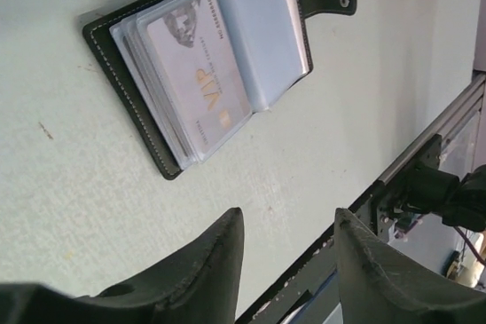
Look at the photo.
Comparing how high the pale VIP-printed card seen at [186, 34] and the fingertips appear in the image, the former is higher.
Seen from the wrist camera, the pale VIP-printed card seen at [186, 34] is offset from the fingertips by 5.9 cm left.
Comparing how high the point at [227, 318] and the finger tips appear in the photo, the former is lower.
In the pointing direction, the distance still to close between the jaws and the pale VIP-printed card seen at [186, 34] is 11.8 cm.
